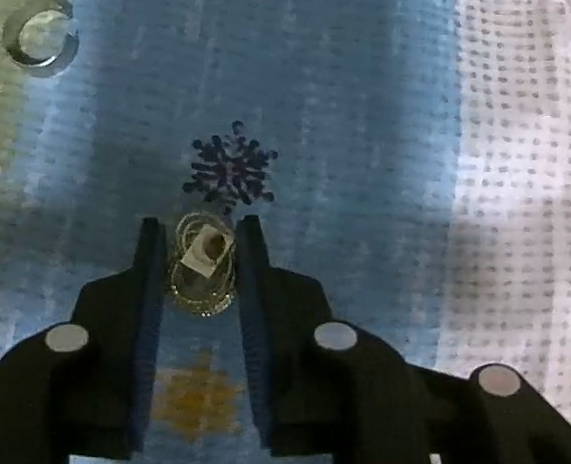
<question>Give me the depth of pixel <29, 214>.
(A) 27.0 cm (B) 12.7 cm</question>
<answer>B</answer>
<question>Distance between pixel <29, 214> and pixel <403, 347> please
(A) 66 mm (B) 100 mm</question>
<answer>B</answer>
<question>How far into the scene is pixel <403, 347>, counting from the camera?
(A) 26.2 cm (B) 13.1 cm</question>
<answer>B</answer>
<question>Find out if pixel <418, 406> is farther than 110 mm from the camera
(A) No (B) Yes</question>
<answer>A</answer>
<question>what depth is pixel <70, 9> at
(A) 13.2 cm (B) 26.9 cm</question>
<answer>A</answer>
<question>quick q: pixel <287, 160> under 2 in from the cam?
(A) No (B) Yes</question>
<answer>A</answer>
